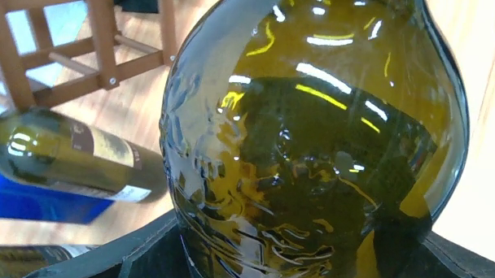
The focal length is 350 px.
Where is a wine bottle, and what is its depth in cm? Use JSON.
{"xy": [51, 153], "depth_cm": 31.5}
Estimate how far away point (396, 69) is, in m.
0.068
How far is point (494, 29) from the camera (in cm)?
42.3
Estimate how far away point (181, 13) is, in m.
0.547
